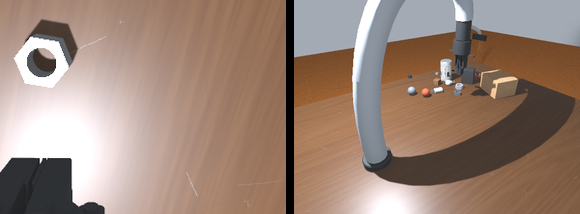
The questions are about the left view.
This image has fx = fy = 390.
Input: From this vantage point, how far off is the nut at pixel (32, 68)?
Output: I'd estimate 261 mm.
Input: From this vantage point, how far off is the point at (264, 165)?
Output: I'd estimate 298 mm.
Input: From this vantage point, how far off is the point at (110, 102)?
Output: I'd estimate 280 mm.
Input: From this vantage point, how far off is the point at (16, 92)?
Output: I'd estimate 276 mm.
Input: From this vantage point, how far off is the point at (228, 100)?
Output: I'd estimate 281 mm.
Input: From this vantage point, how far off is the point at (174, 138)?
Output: I'd estimate 290 mm.
